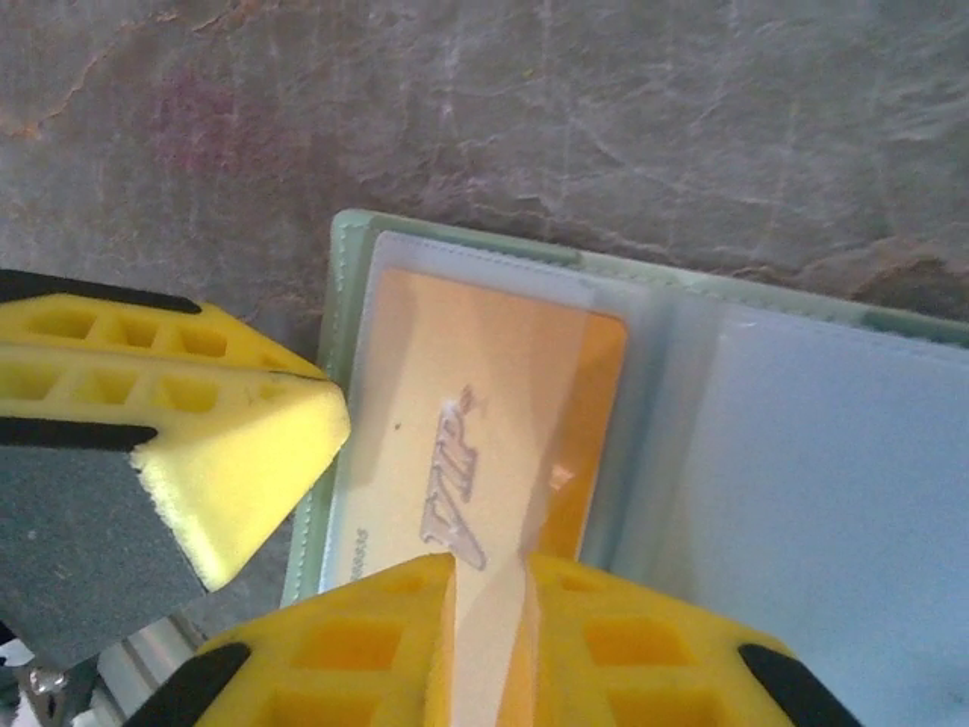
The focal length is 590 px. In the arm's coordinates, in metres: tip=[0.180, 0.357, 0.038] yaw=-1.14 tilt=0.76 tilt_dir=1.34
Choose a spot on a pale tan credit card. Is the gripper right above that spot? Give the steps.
Pale tan credit card: pixel (473, 394)
Going straight down, the gripper lands at: (537, 557)
Gap right in the picture ≈ -0.014 m
Gap up in the picture ≈ 0.027 m
Picture right, in the arm's axes = (cos(yaw), sin(yaw)) = (cos(-1.14), sin(-1.14)) = (0.418, -0.909)
Picture up, in the arm's axes = (-sin(yaw), cos(yaw)) = (0.909, 0.418)
Move = gap right × picture right + gap up × picture up = -0.014 × (0.418, -0.909) + 0.027 × (0.909, 0.418) = (0.019, 0.024) m
Target = tip + move = (0.180, 0.357) + (0.019, 0.024) = (0.199, 0.381) m
Distance to move = √(0.019² + 0.024²) = 0.031 m
Lined up (within 0.02 m)? 0.031 ≥ 0.02, so no
